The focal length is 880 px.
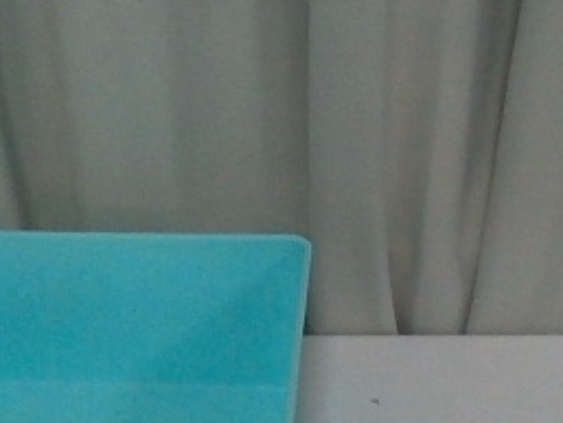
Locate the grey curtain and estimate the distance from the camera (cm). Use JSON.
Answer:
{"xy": [509, 23], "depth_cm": 49.3}

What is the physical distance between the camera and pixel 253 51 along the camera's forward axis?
495 millimetres

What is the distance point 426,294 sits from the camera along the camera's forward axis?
57.9cm

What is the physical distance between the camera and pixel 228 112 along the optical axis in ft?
1.68

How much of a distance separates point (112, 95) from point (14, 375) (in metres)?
0.19

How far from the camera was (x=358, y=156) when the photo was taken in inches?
20.15

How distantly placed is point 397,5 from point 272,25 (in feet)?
0.23

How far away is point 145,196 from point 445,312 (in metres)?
0.21

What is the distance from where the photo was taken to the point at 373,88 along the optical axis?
48.7 centimetres

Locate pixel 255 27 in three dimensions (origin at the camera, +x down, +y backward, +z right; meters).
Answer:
(-0.099, -0.489, -0.014)

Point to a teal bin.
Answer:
(73, 296)

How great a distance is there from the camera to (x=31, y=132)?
20.71 inches

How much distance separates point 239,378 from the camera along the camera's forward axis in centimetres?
53.5

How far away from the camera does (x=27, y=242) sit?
508mm

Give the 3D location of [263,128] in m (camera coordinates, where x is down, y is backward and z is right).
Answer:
(-0.048, -0.519, -0.010)

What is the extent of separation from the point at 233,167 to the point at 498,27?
0.564 ft
